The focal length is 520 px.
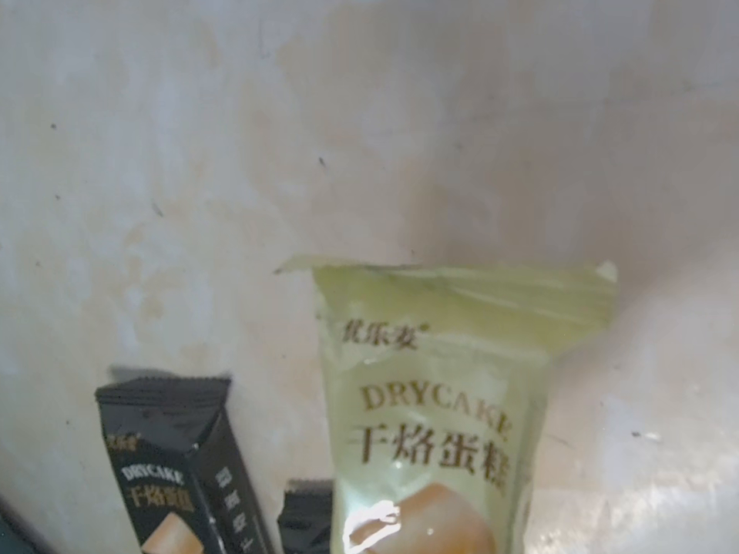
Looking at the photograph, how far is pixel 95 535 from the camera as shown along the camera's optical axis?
0.851 ft

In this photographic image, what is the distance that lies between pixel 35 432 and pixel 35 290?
6.9cm

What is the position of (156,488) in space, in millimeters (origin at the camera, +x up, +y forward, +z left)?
(-65, 189, 66)

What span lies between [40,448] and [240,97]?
7.34 inches

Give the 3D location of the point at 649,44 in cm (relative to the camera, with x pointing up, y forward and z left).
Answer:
(4.1, 8.9, -5.2)

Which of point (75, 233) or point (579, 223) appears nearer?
point (579, 223)

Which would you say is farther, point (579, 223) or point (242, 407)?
point (242, 407)

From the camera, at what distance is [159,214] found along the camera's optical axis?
0.17 m

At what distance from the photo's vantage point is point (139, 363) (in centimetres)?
20.2

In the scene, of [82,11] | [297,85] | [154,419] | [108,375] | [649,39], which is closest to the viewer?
[649,39]

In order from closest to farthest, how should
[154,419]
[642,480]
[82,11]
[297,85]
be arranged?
[642,480] < [297,85] < [82,11] < [154,419]

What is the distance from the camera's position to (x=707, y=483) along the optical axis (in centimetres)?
10.5

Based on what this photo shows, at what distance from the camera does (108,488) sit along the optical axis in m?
0.24

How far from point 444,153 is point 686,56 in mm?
53

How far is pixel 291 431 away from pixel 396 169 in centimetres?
8.9

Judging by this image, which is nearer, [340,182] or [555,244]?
[555,244]

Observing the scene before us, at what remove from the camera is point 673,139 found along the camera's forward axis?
0.296 feet

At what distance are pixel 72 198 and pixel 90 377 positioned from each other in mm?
65

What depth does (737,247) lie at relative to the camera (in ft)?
0.29

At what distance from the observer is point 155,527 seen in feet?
0.64

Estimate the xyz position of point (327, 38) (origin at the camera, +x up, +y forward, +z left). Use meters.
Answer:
(0.050, 0.126, 0.008)

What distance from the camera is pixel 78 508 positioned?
258mm

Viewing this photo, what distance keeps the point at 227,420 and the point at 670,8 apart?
165 millimetres
